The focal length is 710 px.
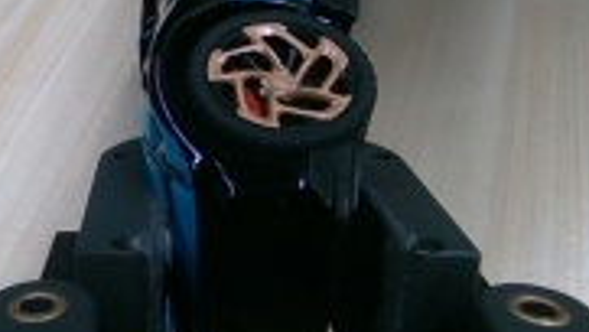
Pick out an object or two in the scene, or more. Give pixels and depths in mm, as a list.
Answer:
- black-and-blue toy car (258,99): 71 mm

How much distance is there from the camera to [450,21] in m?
0.18

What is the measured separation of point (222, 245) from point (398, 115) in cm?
9.7

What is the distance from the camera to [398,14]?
0.608 feet

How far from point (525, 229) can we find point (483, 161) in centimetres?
1.8

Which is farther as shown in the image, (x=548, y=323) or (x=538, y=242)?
(x=538, y=242)

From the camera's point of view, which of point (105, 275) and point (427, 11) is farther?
point (427, 11)

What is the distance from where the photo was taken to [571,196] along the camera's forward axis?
0.16 m

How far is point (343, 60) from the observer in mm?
74

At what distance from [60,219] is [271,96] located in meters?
0.09

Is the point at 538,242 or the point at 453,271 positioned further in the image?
the point at 538,242

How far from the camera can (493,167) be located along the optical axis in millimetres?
159

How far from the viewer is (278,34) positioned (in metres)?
0.07

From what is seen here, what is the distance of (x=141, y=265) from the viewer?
0.07 m

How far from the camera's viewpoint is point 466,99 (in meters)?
0.17

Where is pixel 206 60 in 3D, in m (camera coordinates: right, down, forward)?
(-0.009, -0.011, 0.072)

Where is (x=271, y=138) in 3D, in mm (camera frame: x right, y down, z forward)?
(-2, -3, 69)
